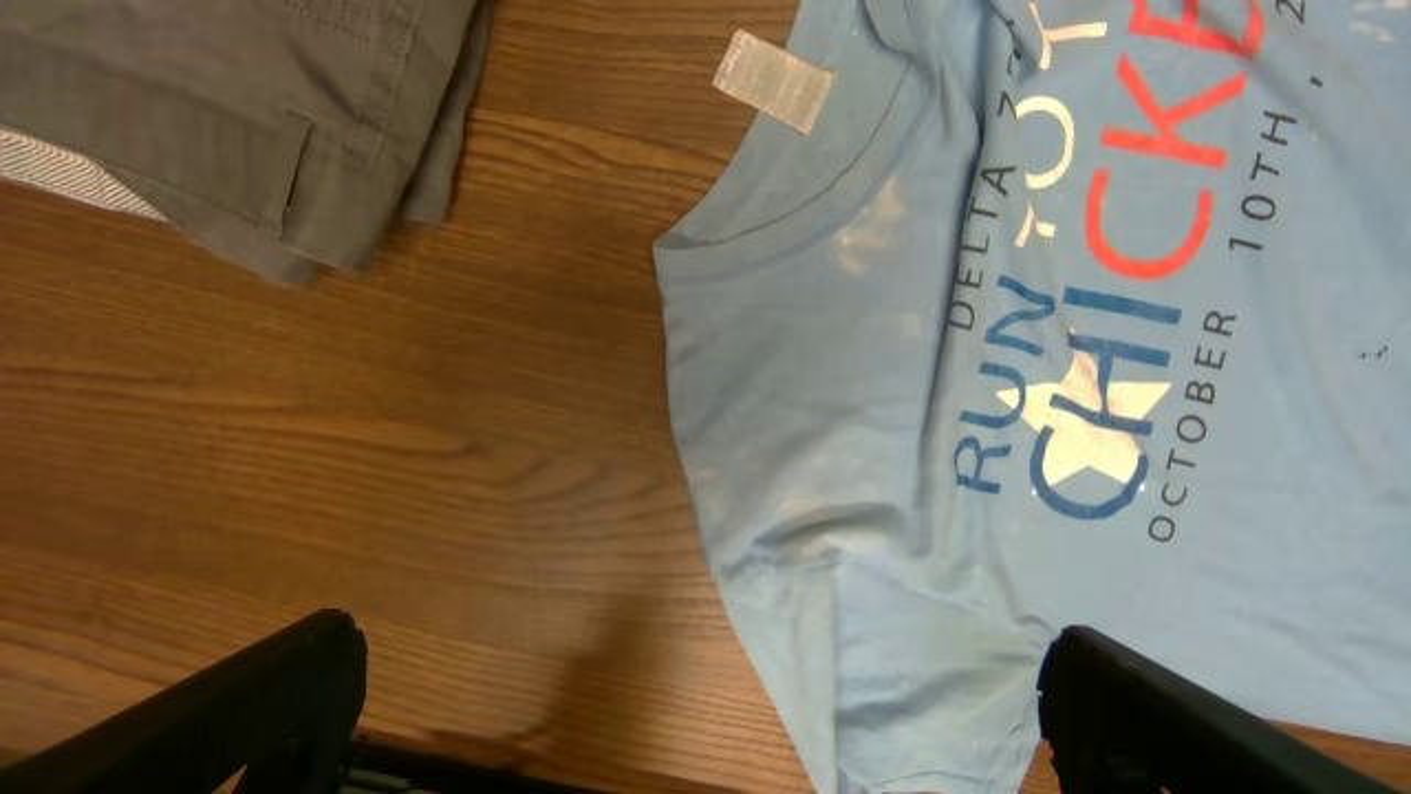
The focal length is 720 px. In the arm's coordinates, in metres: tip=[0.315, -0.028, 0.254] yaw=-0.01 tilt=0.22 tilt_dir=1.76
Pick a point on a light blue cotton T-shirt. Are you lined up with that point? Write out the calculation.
Light blue cotton T-shirt: pixel (1037, 294)
Where the gripper would land: (731, 340)
Gap right in the image ~ 0.143 m
Gap up in the image ~ 0.024 m
Image right, in the arm's axes = (cos(yaw), sin(yaw)) = (cos(-0.01), sin(-0.01)) = (1.000, -0.010)
Image up, in the arm's axes = (-sin(yaw), cos(yaw)) = (0.010, 1.000)
Move = gap right * image right + gap up * image up = 0.143 * (1.000, -0.010) + 0.024 * (0.010, 1.000) = (0.143, 0.023) m
Target = tip + move = (0.315, -0.028) + (0.143, 0.023) = (0.458, -0.005) m
Length of the move = sqrt(0.143**2 + 0.023**2) = 0.145 m
Lined up (within 0.02 m)? 0.145 >= 0.02, so no
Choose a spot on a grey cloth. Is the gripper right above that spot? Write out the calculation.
Grey cloth: pixel (267, 111)
Where the gripper would land: (731, 340)
Gap right in the image ~ -0.175 m
Gap up in the image ~ 0.095 m
Image right, in the arm's axes = (cos(yaw), sin(yaw)) = (cos(-0.01), sin(-0.01)) = (1.000, -0.010)
Image up, in the arm's axes = (-sin(yaw), cos(yaw)) = (0.010, 1.000)
Move = gap right * image right + gap up * image up = -0.175 * (1.000, -0.010) + 0.095 * (0.010, 1.000) = (-0.174, 0.097) m
Target = tip + move = (0.315, -0.028) + (-0.174, 0.097) = (0.141, 0.069) m
Length of the move = sqrt((-0.174)**2 + 0.097**2) = 0.199 m
Lined up (within 0.02 m)? 0.199 >= 0.02, so no
